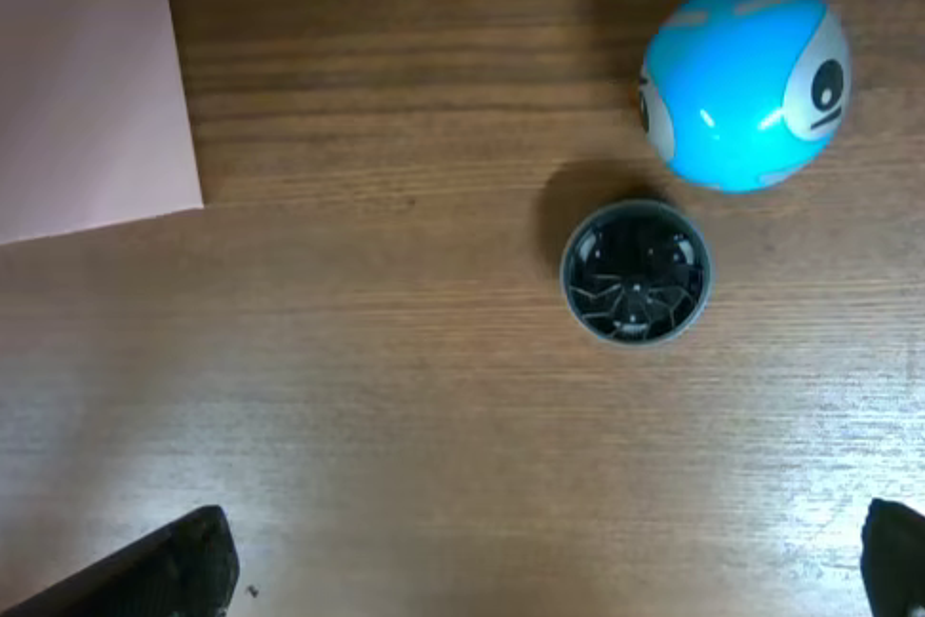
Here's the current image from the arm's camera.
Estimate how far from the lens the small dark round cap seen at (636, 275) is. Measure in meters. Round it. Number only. 0.21
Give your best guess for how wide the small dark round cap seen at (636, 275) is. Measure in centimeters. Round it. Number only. 5
